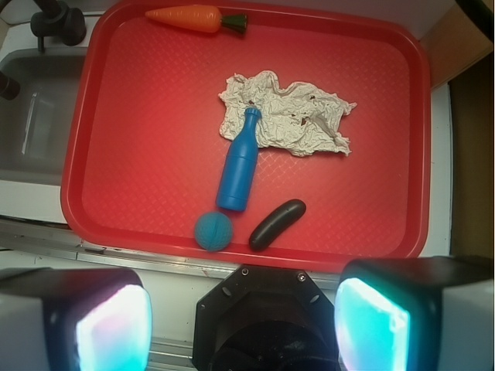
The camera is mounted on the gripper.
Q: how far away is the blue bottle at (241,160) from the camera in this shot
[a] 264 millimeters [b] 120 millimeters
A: a
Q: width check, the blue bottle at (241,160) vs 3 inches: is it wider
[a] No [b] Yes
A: a
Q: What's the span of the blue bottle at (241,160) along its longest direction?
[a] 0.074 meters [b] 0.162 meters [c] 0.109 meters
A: c
